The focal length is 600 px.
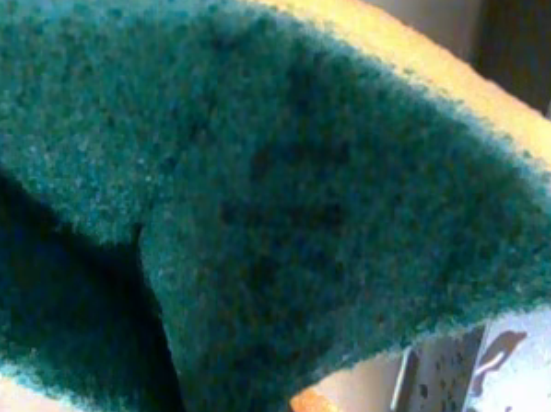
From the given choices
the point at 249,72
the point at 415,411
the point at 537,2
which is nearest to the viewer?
the point at 249,72

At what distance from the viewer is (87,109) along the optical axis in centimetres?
6.1

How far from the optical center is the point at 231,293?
0.221ft

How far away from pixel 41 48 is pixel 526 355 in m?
0.209

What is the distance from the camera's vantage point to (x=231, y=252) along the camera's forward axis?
66mm

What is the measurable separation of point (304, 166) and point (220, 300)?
18 mm

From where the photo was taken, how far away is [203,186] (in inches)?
2.56

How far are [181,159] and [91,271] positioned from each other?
2.1 cm

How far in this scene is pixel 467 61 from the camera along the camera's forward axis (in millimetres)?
179

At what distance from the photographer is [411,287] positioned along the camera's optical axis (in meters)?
0.068

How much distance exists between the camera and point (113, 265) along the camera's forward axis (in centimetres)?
7.5

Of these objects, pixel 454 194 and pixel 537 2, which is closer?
pixel 454 194

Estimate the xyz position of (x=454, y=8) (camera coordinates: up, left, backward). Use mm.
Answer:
(57, -51, -174)

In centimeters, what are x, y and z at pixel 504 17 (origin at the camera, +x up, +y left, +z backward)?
(5.2, -6.2, -16.8)

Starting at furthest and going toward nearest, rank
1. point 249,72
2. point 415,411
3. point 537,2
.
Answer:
1. point 415,411
2. point 537,2
3. point 249,72

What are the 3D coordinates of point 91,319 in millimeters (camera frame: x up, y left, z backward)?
(-14, 23, -74)

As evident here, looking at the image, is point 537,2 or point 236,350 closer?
point 236,350

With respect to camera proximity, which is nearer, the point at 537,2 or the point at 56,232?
the point at 56,232

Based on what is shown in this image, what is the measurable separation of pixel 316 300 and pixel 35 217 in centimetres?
3.4

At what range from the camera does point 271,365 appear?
7.0 centimetres

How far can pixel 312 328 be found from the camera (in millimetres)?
69
